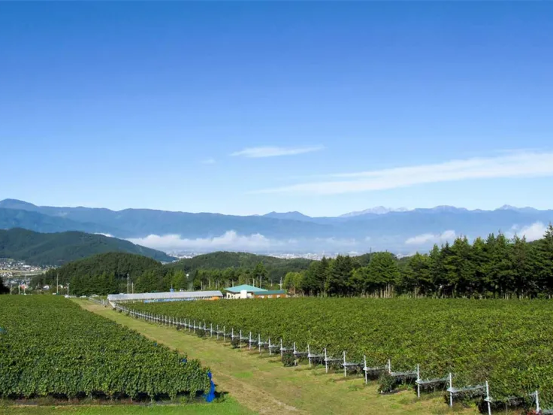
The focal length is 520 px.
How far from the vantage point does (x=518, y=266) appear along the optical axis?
63884 mm

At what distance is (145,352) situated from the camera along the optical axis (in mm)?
27038

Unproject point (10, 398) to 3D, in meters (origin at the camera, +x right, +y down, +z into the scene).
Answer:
(-11.11, 7.95, 21.26)

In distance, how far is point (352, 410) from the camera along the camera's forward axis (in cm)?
2033

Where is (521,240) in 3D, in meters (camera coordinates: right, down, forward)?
(33.37, 4.47, 71.36)

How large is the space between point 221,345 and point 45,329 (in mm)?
13236

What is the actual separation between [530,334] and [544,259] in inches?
1415

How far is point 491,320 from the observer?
37.1 metres

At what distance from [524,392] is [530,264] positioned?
50135 millimetres

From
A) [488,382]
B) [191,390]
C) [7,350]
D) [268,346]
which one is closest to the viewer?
[488,382]

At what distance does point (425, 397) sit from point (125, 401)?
12.3 m

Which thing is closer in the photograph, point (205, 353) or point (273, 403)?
point (273, 403)

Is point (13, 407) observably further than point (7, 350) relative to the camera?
No

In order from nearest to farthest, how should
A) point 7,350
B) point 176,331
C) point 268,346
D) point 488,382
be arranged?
point 488,382
point 7,350
point 268,346
point 176,331

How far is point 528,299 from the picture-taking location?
60.0 metres

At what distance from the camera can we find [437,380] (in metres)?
21.0

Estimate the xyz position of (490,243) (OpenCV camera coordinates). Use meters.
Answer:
(29.66, 5.06, 72.45)

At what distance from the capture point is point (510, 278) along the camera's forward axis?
64618 mm

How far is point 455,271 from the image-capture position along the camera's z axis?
236 feet

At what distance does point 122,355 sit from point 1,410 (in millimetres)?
5885

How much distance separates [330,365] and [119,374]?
1147 centimetres

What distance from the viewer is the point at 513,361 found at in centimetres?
2098

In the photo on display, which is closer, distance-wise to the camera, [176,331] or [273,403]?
[273,403]
